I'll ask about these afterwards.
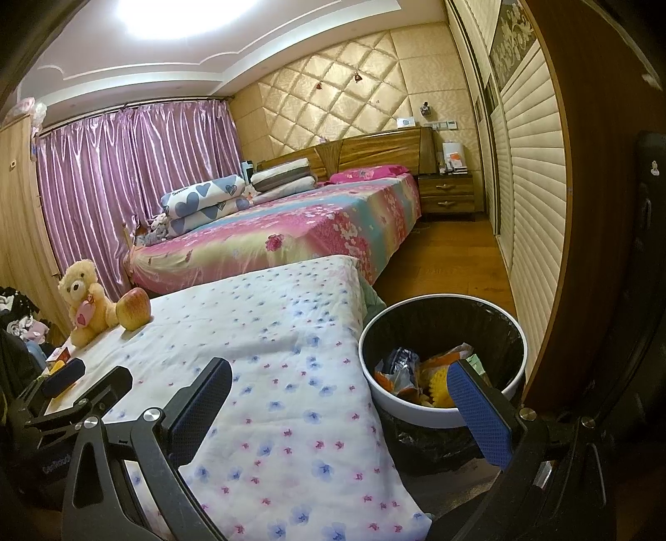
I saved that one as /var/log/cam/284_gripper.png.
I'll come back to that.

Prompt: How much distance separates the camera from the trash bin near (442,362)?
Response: As far as I can tell, the trash bin near (442,362) is 333 millimetres from the camera.

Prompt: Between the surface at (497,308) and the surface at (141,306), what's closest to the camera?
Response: Weighing the surface at (497,308) against the surface at (141,306) for camera distance, the nearer is the surface at (497,308).

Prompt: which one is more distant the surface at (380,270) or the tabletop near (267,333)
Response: Of the surface at (380,270) and the tabletop near (267,333), the one farther from the camera is the surface at (380,270).

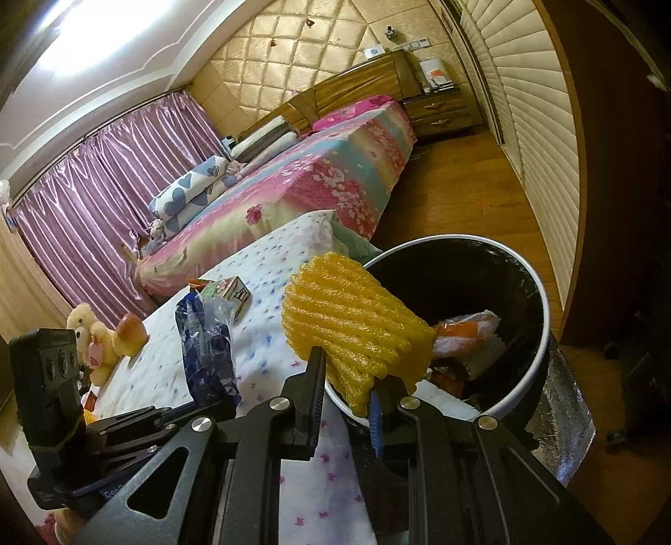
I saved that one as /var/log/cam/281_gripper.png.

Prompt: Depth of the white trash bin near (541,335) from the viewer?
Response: The z-distance from the camera to the white trash bin near (541,335) is 135 millimetres.

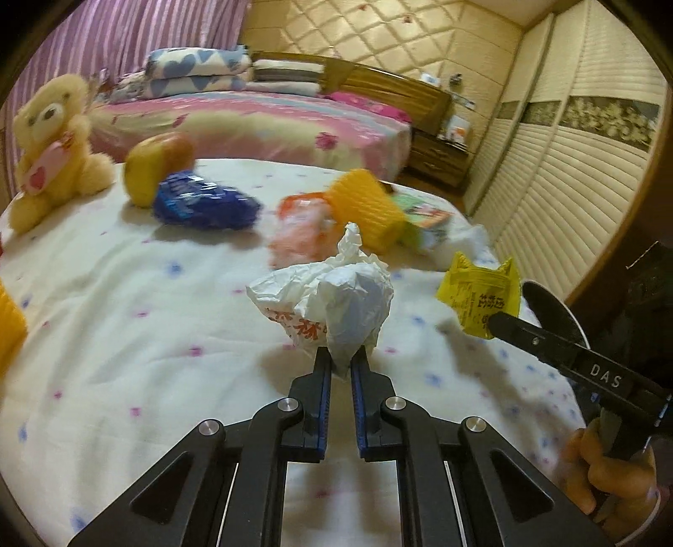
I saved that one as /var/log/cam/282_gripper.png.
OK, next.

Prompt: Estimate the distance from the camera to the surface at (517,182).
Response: The camera sees the surface at (517,182) at a depth of 1127 millimetres.

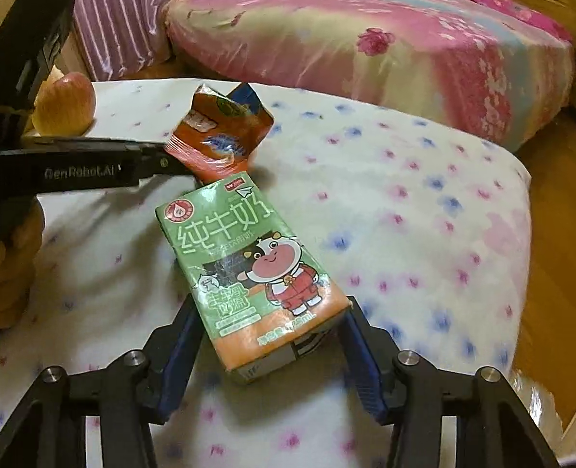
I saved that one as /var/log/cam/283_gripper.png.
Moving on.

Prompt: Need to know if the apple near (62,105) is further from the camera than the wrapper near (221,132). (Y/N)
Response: Y

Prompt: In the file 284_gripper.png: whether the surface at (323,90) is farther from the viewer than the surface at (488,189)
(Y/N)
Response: Y

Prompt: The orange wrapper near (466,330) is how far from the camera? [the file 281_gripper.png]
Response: From the lens, the orange wrapper near (466,330) is about 244 millimetres away.

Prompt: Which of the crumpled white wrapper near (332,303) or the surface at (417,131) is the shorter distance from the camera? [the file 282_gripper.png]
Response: Comparing the crumpled white wrapper near (332,303) and the surface at (417,131), the smaller distance from the camera belongs to the crumpled white wrapper near (332,303).

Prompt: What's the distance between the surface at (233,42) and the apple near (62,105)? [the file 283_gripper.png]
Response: From the surface at (233,42) to the apple near (62,105) it is 700 millimetres.

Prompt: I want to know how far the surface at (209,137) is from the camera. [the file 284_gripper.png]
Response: The picture puts the surface at (209,137) at a depth of 2589 millimetres.

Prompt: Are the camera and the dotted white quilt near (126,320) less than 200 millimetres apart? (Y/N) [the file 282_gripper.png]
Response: Y

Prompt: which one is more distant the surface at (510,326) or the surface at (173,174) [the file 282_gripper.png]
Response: Comparing the surface at (510,326) with the surface at (173,174), the object at greater depth is the surface at (173,174).

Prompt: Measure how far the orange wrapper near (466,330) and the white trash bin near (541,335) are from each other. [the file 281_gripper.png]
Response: Taking depth into account, the orange wrapper near (466,330) and the white trash bin near (541,335) are 109 millimetres apart.

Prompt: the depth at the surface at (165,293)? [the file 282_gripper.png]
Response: Looking through the camera, the surface at (165,293) is about 156 millimetres away.

